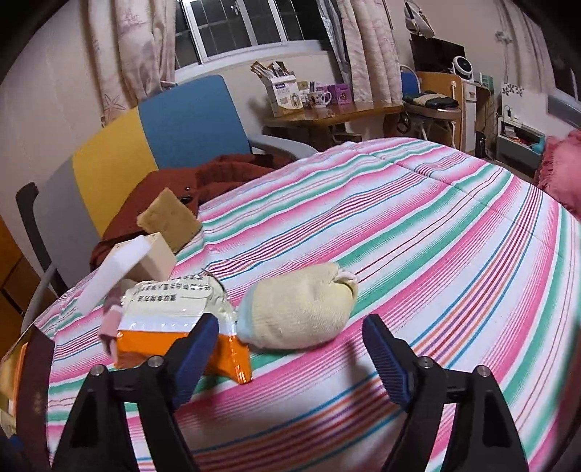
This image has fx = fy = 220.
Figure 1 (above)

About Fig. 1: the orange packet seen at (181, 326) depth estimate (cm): 12.7
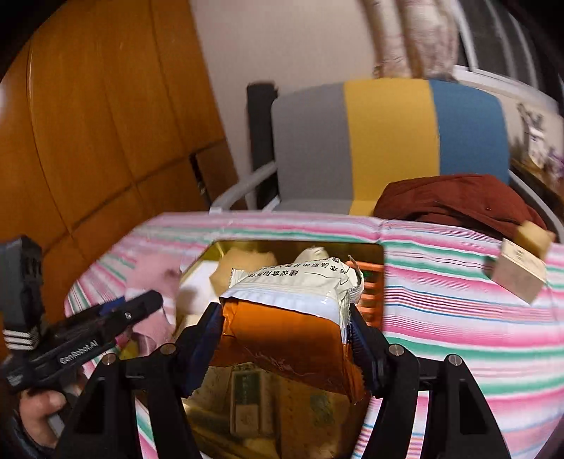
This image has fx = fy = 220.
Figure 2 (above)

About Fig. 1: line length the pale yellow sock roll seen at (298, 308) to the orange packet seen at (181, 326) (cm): 7.6
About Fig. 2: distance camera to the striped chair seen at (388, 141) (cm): 69.9
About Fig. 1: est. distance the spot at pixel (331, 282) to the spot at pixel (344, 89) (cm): 121.7
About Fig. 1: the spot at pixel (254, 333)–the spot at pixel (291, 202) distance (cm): 20.1
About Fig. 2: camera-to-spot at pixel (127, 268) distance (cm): 47.0
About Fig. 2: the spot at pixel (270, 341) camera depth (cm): 9.0
